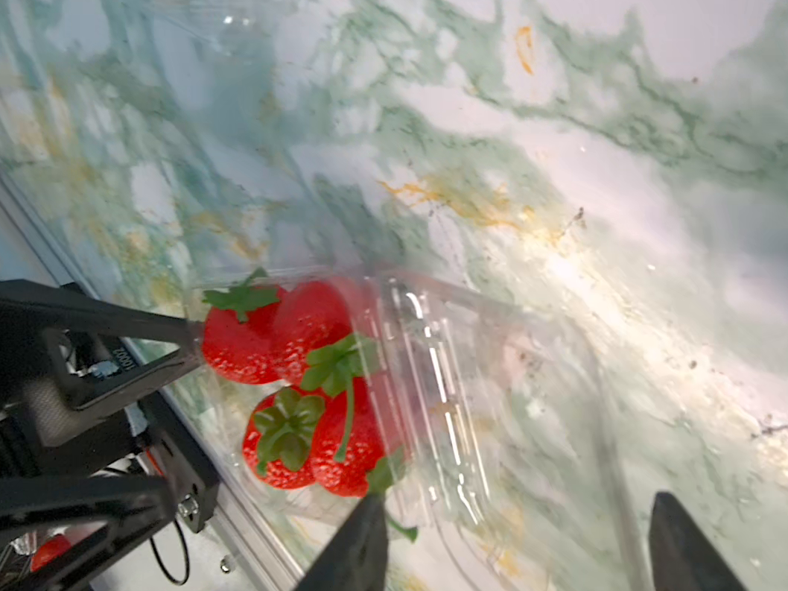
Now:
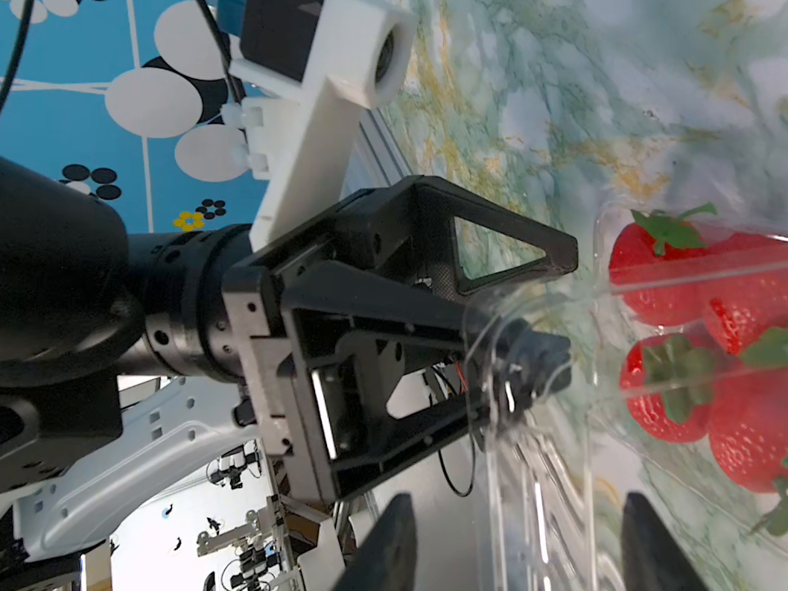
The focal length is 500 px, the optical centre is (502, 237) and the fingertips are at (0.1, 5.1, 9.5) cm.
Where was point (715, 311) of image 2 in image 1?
[280, 353]
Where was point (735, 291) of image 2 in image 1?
[290, 331]
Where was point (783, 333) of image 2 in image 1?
[322, 353]
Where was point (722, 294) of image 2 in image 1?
[284, 337]
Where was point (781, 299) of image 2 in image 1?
[319, 327]
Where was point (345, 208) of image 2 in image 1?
out of view
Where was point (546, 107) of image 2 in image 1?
[166, 181]
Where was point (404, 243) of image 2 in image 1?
out of view
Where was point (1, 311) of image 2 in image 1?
out of view
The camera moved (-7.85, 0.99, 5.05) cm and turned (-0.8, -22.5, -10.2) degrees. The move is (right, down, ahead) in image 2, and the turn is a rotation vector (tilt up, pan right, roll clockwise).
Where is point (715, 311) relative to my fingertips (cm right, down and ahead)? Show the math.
In image 1: (280, 353)
Lens distortion: small
With the camera's turn undone = (280, 353) rotated by (0.8, 22.5, 10.2) degrees = (474, 315)
Disparity in x = 474 − 715 = -241 px
Pixels from centre = 474 − 502 = -28 px
Depth = (focal length × move right − pixels from centre × move ahead) ÷ disparity = (500 × (-7.85) − (-28) × 5.05) ÷ (-241) = (-3925 − (-141.4)) ÷ (-241) = -3783.6 ÷ (-241) = 15.7 cm
Right of the camera = (x − centre x) × depth ÷ focal length = (715 − 502) × 15.7 ÷ 500 = 6.7 cm
Down from the camera = (y − centre y) × depth ÷ focal length = (311 − 237) × 15.7 ÷ 500 = 2.3 cm
From the fingertips = (right, down, depth) − fingertips = (6.7, 2.3, 15.7) − (0.1, 5.1, 9.5) = (6.6, -2.8, 6.2) cm
Is that point where the fingertips would close? no
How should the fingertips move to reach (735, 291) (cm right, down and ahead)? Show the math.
In image 1: (290, 331)
Lens distortion: small
With the camera's turn undone = (290, 331) rotated by (0.8, 22.5, 10.2) degrees = (486, 297)
Disparity in x = 486 − 735 = -249 px
Pixels from centre = 486 − 502 = -16 px
Depth = (focal length × move right − pixels from centre × move ahead) ÷ disparity = (500 × (-7.85) − (-16) × 5.05) ÷ (-249) = (-3925 − (-80.8)) ÷ (-249) = -3844.2 ÷ (-249) = 15.4 cm
Right of the camera = (x − centre x) × depth ÷ focal length = (735 − 502) × 15.4 ÷ 500 = 7.2 cm
Down from the camera = (y − centre y) × depth ÷ focal length = (291 − 237) × 15.4 ÷ 500 = 1.7 cm
From the fingertips = (right, down, depth) − fingertips = (7.2, 1.7, 15.4) − (0.1, 5.1, 9.5) = (7.1, -3.4, 5.9) cm
Is that point where the fingertips would close? no
